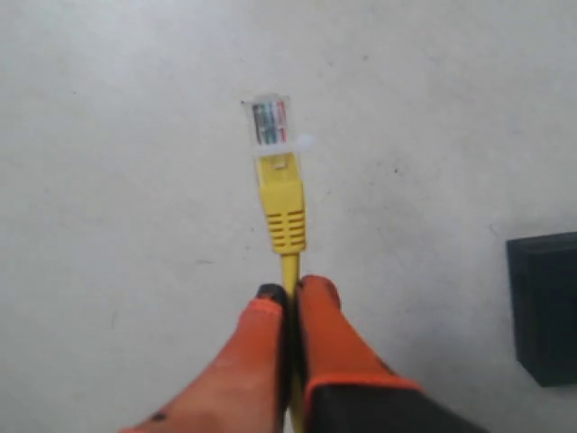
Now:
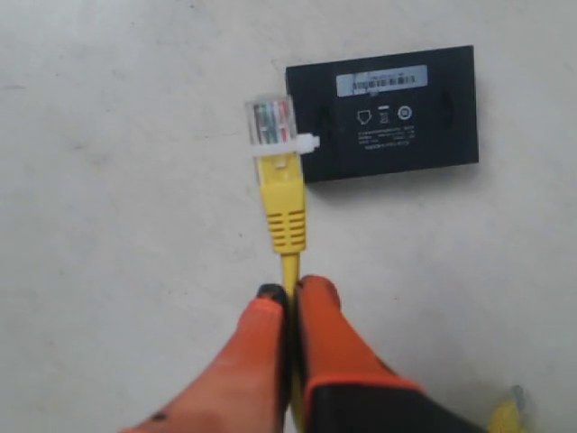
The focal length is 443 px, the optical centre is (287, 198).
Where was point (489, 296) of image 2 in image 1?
out of view
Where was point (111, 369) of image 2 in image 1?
out of view
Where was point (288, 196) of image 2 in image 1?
moved
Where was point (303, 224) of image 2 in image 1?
moved
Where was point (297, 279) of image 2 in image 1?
on the gripper
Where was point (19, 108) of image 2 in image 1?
[204, 284]
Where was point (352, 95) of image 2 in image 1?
out of view
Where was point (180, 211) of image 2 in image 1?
hidden
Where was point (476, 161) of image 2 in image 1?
out of view
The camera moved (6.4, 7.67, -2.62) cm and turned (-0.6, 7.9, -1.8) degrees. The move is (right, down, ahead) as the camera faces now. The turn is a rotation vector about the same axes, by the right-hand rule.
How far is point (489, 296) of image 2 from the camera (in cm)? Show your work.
Same point in image 1: out of view, so can't triangulate
Depth: about 23.7 cm
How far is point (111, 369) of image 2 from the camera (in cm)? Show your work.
Same point in image 1: out of view, so can't triangulate
Depth: about 23.4 cm
